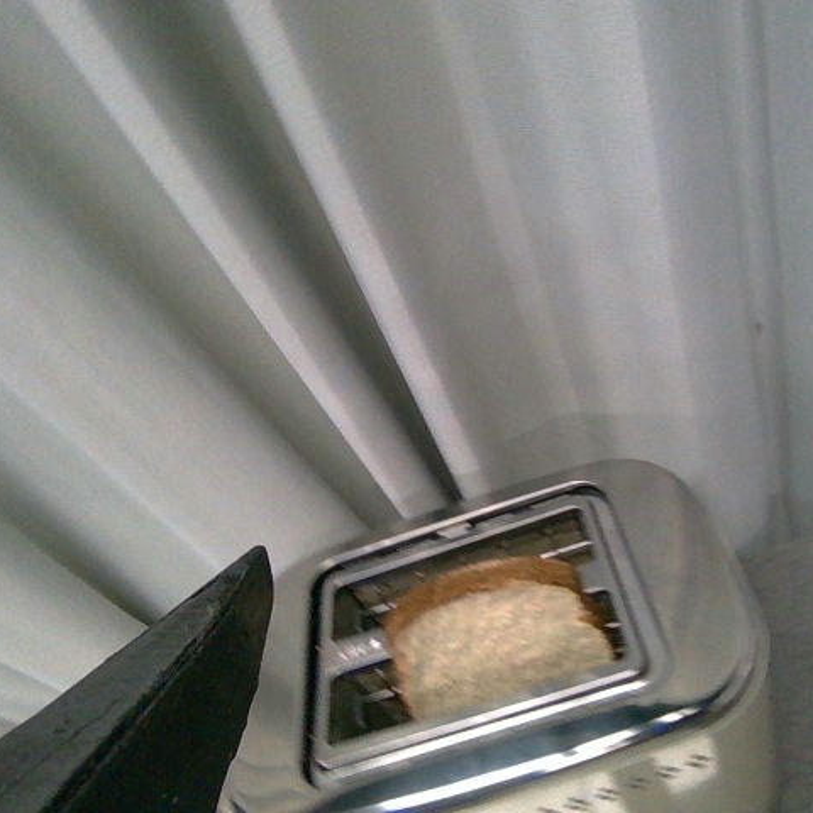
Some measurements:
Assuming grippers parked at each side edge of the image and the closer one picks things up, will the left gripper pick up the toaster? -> no
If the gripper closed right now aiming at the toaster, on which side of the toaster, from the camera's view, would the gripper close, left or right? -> left
